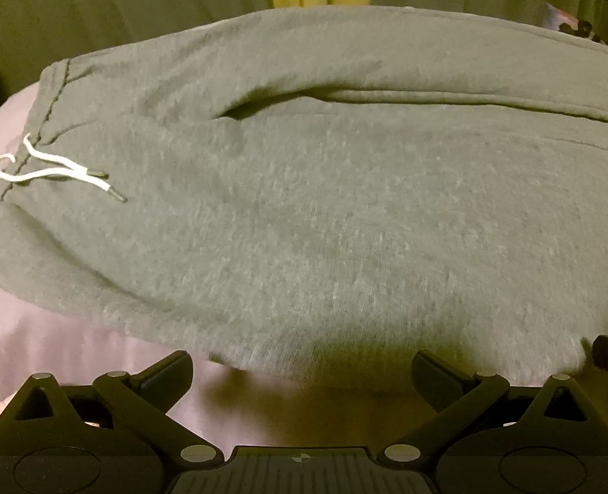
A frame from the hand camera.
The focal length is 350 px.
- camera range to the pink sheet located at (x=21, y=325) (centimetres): 21.8
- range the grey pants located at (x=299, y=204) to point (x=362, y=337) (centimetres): 9.6
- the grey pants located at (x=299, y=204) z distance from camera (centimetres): 23.0
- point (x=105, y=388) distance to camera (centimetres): 7.9
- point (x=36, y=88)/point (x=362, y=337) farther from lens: point (x=36, y=88)
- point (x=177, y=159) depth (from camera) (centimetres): 25.0
